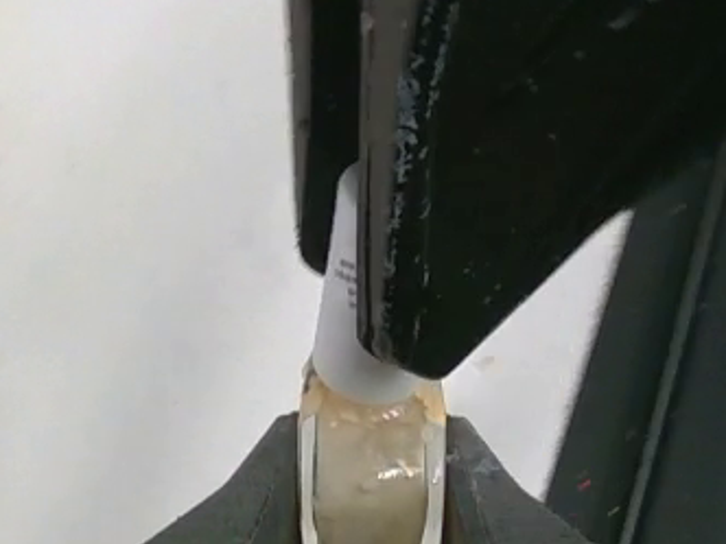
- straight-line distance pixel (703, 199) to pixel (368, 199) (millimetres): 322
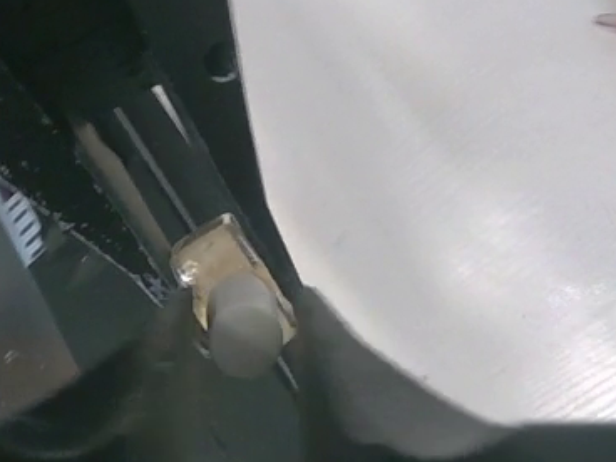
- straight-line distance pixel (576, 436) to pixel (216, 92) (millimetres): 120
